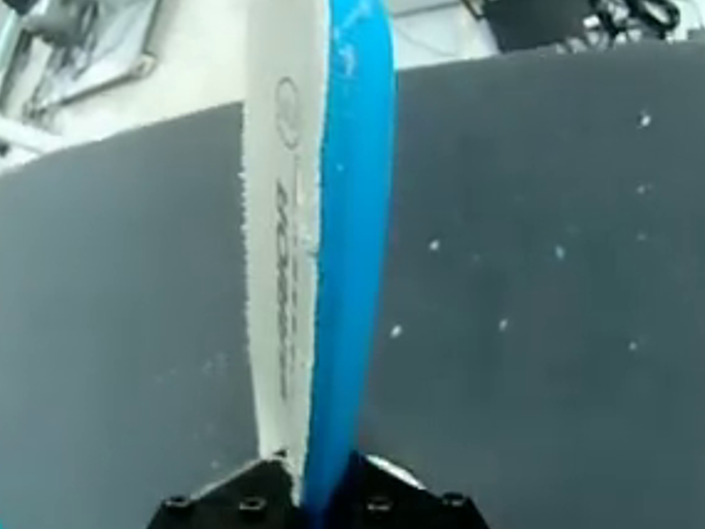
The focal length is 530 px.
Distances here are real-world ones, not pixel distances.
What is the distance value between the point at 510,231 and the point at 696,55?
113 millimetres

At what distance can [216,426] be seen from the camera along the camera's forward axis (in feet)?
0.872

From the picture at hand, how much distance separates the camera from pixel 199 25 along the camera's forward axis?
1546 mm

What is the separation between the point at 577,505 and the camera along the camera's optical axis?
0.560 feet

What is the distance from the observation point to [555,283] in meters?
0.191

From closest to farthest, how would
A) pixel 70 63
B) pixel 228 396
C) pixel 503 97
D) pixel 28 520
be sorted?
pixel 503 97 → pixel 228 396 → pixel 28 520 → pixel 70 63

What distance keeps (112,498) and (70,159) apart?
0.285 meters

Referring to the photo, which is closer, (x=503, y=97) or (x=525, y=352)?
(x=525, y=352)

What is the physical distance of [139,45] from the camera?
5.208 ft

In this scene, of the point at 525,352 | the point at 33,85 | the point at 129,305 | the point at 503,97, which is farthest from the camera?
the point at 33,85

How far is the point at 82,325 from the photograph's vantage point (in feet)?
1.144

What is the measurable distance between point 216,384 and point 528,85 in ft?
0.705

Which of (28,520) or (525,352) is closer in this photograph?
(525,352)

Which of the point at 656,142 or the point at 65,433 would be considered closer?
the point at 656,142

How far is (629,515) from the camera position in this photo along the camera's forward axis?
16.0 centimetres

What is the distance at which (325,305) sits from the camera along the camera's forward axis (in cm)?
8.5

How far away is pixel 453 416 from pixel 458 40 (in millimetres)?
903

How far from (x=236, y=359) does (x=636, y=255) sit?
0.197 metres

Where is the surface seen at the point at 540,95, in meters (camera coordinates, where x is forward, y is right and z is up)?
(0.204, 0.080, 0.071)

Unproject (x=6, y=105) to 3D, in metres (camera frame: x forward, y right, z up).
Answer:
(2.430, -1.972, 0.930)

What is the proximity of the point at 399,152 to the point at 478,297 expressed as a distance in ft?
0.251

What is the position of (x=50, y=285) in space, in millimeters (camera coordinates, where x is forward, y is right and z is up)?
(386, -251, -18)

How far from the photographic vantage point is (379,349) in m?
0.225
